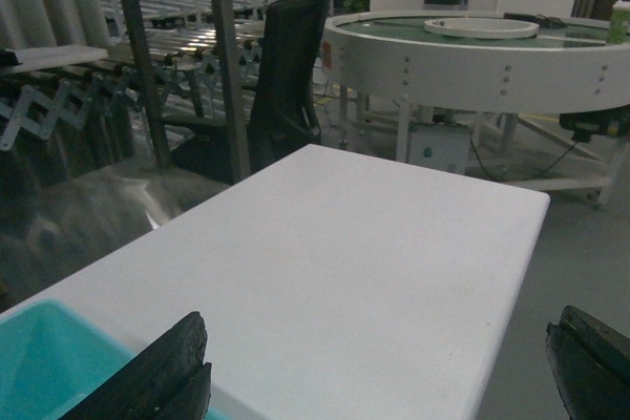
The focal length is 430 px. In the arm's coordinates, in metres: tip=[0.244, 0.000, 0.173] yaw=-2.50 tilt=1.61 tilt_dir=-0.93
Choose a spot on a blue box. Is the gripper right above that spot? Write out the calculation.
Blue box: at (57, 357)
Going straight down, the gripper lands: below the picture
Gap right in the picture ≈ -0.243 m
Gap up in the picture ≈ 0.176 m
Picture right, in the arm's axes = (cos(yaw), sin(yaw)) = (cos(-2.50), sin(-2.50)) = (-0.801, -0.598)
Picture up, in the arm's axes = (-sin(yaw), cos(yaw)) = (0.598, -0.801)
Move = gap right × picture right + gap up × picture up = -0.243 × (-0.801, -0.598) + 0.176 × (0.598, -0.801) = (0.300, 0.004) m
Target = tip + move = (0.244, 0.000) + (0.300, 0.004) = (0.544, 0.004) m
Distance to move = √(0.300² + 0.004²) = 0.300 m
Lined up (within 0.02 m)? 0.300 ≥ 0.02, so no
